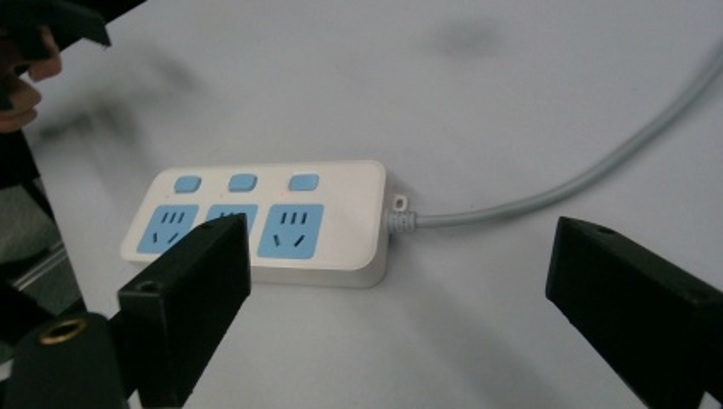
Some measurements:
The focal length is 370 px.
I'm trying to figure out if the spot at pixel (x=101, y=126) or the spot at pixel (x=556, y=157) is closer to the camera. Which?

spot at pixel (x=556, y=157)

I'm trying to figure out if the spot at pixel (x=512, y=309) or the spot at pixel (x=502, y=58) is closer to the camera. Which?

spot at pixel (x=512, y=309)

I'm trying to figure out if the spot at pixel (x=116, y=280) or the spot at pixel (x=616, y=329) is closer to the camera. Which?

spot at pixel (x=616, y=329)

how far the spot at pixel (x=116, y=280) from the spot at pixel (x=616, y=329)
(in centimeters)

28.9

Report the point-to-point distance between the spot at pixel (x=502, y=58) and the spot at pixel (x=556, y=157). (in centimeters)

9.9

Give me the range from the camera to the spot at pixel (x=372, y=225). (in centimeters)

19.8

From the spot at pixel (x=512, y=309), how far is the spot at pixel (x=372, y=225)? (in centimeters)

8.2

